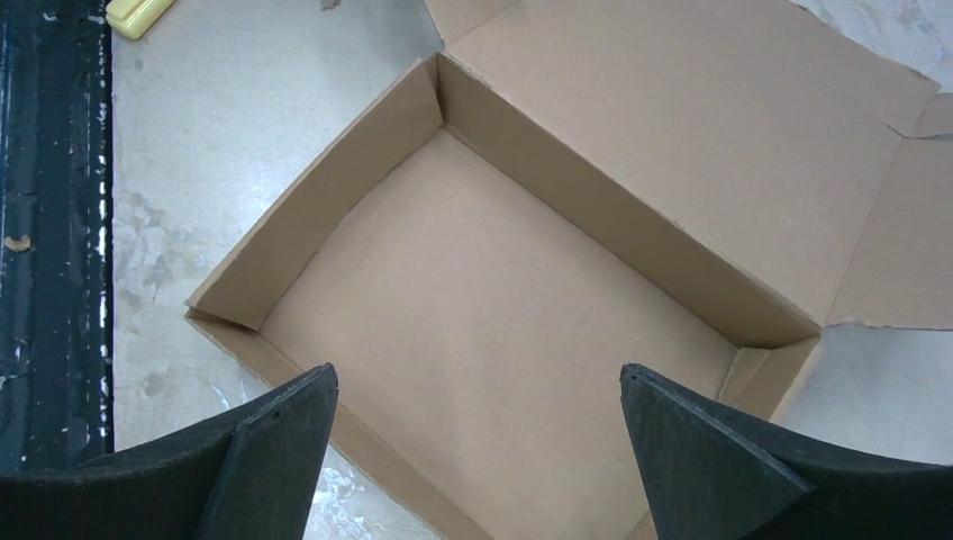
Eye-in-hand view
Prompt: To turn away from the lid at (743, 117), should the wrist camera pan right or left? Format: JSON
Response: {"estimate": "left"}

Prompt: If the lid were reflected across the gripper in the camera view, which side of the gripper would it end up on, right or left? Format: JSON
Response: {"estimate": "left"}

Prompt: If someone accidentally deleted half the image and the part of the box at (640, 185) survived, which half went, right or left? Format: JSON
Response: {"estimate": "left"}

